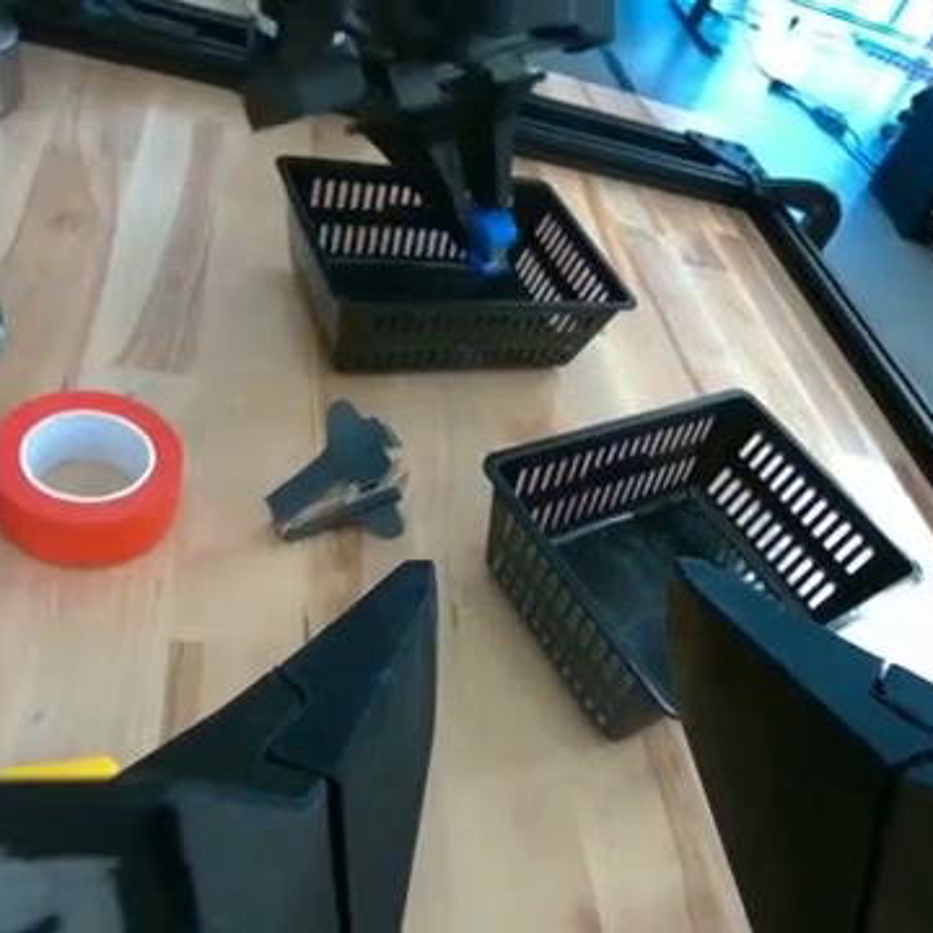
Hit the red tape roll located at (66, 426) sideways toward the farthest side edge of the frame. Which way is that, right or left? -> Right.
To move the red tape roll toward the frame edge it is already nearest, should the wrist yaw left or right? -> Right.
